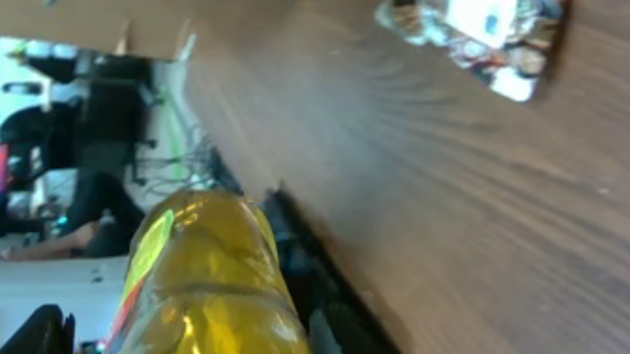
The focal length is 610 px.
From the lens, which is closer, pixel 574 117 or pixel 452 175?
pixel 574 117

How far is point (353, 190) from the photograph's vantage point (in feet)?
1.905

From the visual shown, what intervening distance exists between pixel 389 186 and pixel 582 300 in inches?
7.30

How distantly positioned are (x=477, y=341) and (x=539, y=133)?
0.486 feet

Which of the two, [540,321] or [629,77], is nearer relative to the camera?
[629,77]

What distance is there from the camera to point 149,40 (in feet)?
3.212

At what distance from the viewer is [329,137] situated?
61.8 centimetres

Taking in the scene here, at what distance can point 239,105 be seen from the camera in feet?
2.638

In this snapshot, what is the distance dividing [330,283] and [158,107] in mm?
2991

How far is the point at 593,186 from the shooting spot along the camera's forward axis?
38.1 centimetres

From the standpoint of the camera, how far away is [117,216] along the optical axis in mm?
2113

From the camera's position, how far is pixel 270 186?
0.721 metres

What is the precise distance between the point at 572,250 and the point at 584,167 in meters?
0.049

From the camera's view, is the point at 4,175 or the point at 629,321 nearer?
the point at 629,321

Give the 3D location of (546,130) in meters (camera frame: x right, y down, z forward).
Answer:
(0.141, -0.031, 0.407)

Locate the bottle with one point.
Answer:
[199, 328]

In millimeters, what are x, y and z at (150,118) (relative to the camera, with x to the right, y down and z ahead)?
(-967, -339, 3470)

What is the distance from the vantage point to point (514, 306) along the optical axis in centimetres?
42.6
